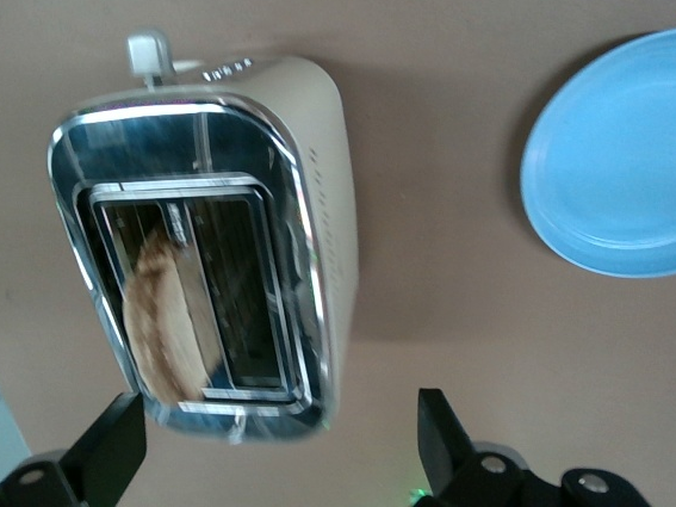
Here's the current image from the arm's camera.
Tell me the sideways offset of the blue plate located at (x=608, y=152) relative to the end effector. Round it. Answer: right 25 cm
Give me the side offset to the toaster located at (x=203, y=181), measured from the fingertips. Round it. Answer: left 5 cm
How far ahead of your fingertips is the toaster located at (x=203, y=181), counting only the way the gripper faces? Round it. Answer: 9 cm
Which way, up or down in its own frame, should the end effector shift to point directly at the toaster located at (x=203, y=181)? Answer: up
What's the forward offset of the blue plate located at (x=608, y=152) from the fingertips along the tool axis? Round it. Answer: 21 cm
